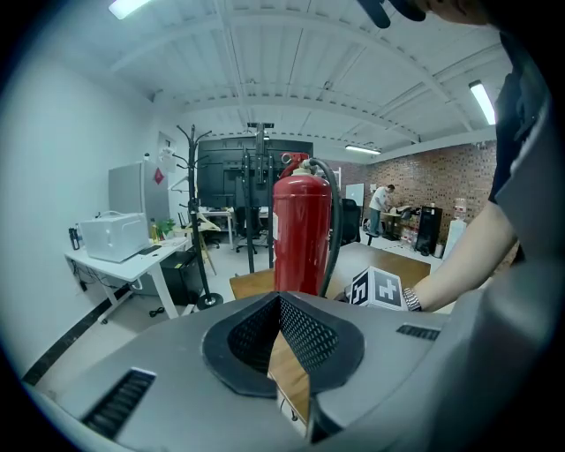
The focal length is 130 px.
depth of the point at x=241, y=227
2.42 m.
depth of the point at x=223, y=227
3.36 m.
depth of the point at x=374, y=156
3.81 m.
